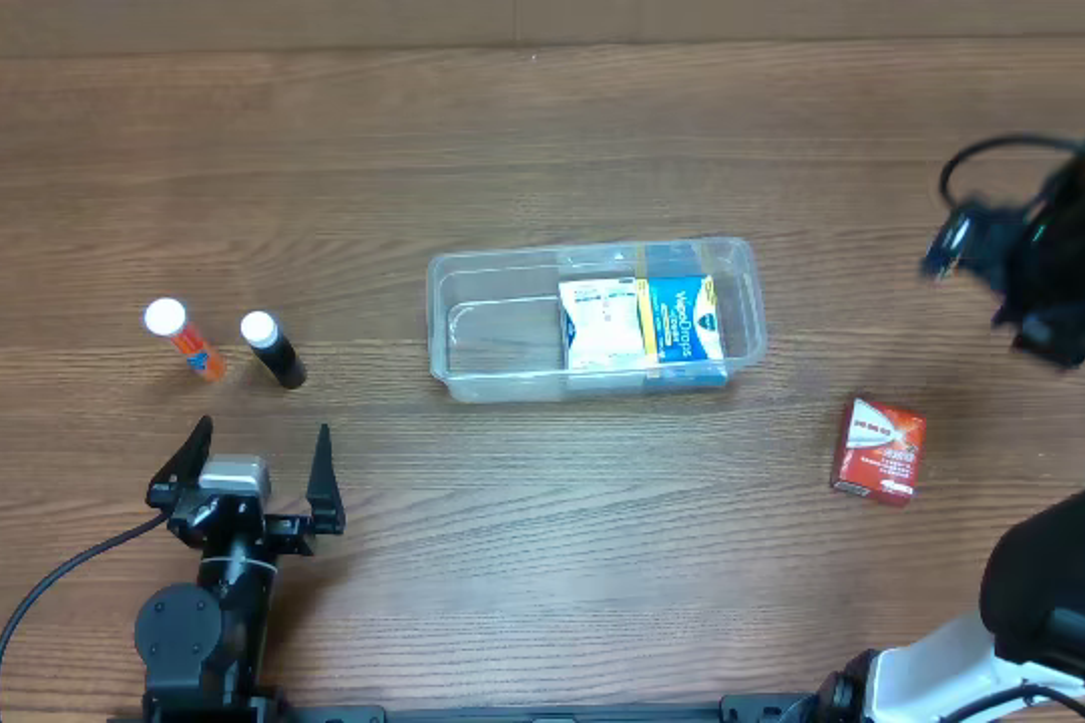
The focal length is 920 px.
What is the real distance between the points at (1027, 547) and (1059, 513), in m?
0.03
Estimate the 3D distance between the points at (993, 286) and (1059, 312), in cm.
5.2
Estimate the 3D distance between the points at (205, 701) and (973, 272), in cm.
62.5
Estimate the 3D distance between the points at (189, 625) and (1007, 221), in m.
0.65
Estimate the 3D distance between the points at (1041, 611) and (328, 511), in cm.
48.0
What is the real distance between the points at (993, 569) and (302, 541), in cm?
46.7
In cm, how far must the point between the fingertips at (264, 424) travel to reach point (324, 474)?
8.2
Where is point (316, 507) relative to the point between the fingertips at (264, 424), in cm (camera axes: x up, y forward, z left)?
-6.0, -4.9, -5.3
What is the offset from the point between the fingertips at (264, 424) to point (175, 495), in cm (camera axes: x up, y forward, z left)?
-4.9, -6.3, 5.0
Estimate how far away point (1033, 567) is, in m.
0.47
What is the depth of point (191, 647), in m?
0.58
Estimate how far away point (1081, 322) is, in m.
0.68
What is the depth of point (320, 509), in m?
0.71
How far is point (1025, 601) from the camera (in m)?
0.47
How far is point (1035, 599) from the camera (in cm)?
45.7
